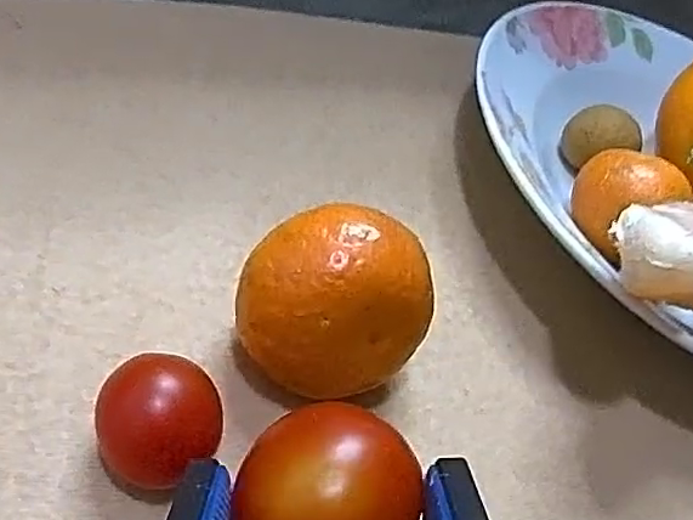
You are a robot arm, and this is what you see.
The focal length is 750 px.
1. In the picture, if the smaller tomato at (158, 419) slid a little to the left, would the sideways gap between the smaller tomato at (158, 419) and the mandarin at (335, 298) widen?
yes
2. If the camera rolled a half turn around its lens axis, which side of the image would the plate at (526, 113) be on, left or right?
left
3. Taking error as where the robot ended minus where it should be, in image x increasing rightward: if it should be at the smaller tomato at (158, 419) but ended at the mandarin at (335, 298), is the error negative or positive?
positive
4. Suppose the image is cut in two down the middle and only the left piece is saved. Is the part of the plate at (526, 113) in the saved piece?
no
